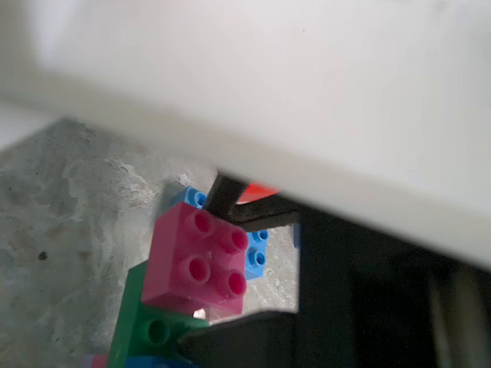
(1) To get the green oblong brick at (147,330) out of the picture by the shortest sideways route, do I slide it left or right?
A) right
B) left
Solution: B) left
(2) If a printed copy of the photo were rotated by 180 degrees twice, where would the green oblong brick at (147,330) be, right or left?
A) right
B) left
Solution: B) left
